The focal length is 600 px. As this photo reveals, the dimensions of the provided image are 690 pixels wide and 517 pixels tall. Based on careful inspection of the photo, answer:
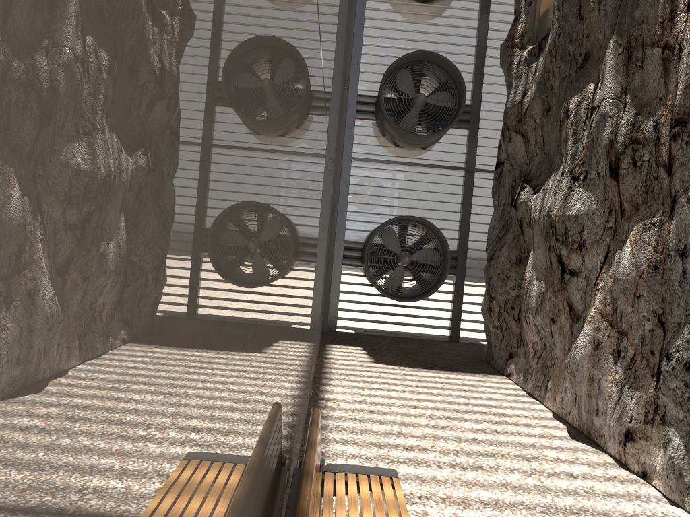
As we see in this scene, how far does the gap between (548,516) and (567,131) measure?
484 centimetres

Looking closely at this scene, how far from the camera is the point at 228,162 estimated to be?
756mm

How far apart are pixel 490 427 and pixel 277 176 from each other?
17.8 feet

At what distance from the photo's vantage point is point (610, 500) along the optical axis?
4.45m

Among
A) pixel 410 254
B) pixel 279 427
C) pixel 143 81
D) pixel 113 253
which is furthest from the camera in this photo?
pixel 410 254

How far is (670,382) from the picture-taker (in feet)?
15.5

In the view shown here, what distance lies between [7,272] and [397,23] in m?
13.2

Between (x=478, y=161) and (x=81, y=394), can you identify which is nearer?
(x=81, y=394)

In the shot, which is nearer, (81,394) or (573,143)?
(81,394)

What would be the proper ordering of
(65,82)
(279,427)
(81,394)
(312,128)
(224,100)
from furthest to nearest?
(312,128) > (279,427) > (224,100) > (81,394) > (65,82)

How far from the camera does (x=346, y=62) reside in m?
11.4

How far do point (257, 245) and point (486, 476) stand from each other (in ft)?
13.8

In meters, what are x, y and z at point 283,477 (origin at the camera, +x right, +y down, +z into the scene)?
(-0.27, 0.97, 2.65)

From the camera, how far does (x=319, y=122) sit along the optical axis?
303 centimetres

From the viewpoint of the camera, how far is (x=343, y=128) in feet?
40.1

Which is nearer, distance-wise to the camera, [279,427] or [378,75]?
[279,427]

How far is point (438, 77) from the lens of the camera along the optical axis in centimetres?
1132

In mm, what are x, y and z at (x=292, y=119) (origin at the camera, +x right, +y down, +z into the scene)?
(-137, -365, 1568)

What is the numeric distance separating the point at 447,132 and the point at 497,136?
3.48 feet

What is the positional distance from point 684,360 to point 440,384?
384cm

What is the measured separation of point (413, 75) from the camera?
12168 mm

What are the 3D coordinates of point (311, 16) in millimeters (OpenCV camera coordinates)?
(-105, -764, 1885)

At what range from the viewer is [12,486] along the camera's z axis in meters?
0.29
